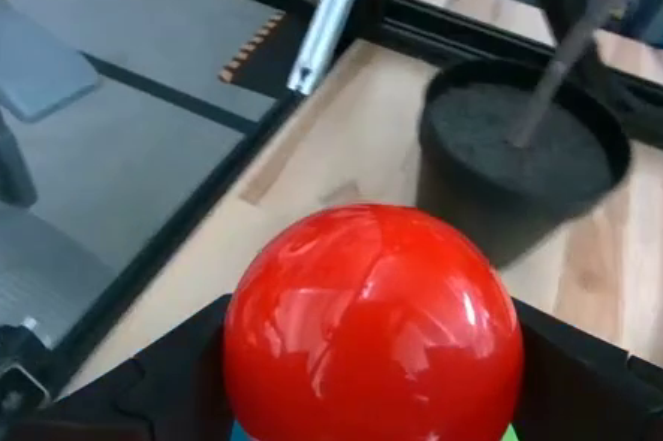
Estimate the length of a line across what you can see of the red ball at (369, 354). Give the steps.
True span ≈ 5.0 cm
Edges: (225, 354), (521, 354)
Span in the image = 521 - 225 = 296 px
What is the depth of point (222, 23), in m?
1.940
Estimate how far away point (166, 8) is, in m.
1.966
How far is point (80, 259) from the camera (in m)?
0.497
